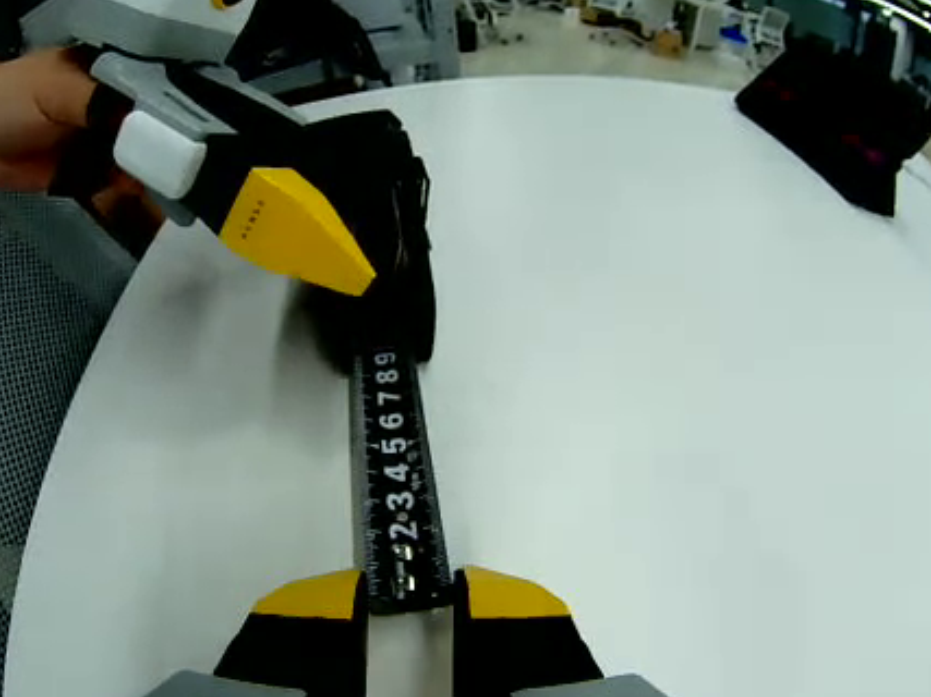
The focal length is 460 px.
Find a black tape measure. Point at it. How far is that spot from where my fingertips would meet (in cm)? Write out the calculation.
Where the fingertips would meet: pixel (424, 550), depth: about 12.5 cm
Black tape measure: pixel (402, 560), depth: about 11.2 cm
Ahead = object depth - fingertip depth = 11.2 - 12.5 = -1.3 cm
Right of the fingertips: about -0.6 cm
Down from the fingertips: about -0.3 cm
Distance = sqrt(ahead^2 + right^2 + down^2) = sqrt((-1.3)^2 + (-0.6)^2 + (-0.3)^2) = 1.5 cm
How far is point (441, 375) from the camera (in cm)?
17.8
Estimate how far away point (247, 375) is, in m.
0.189
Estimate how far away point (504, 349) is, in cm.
18.3
